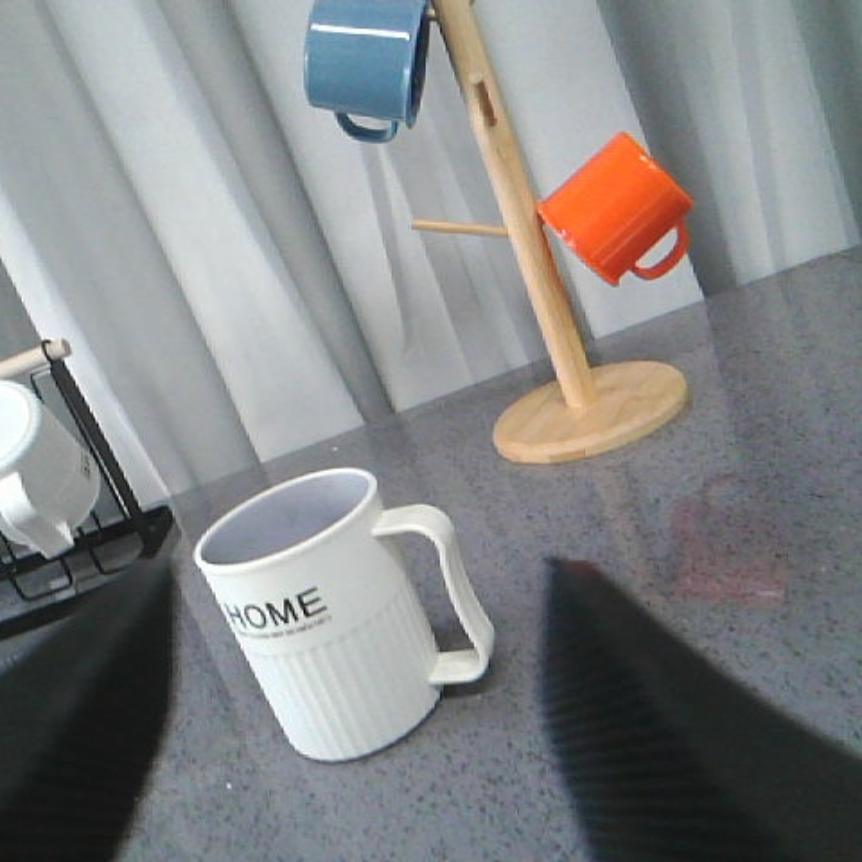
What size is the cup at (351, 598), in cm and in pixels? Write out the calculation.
True span ≈ 12.0 cm
Edge pixels: (291, 482), (417, 724)
Apparent span = sqrt((417 - 291)^2 + (724 - 482)^2) = 273 px
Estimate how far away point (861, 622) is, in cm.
32.8
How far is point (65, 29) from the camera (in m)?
0.72
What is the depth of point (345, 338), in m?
0.80
